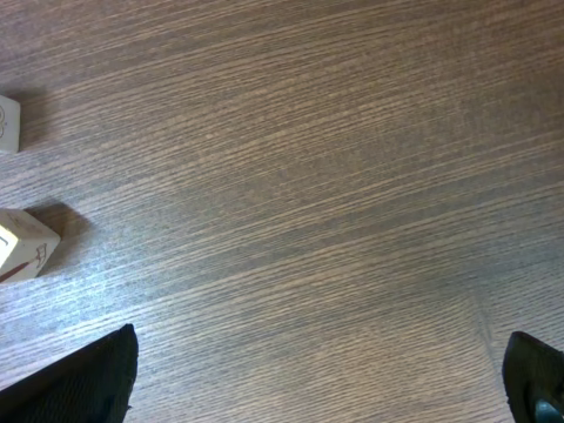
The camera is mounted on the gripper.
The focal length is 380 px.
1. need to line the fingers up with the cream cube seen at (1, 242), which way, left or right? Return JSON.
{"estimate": "left"}
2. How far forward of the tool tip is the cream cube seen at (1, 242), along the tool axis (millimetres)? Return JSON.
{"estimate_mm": 89}
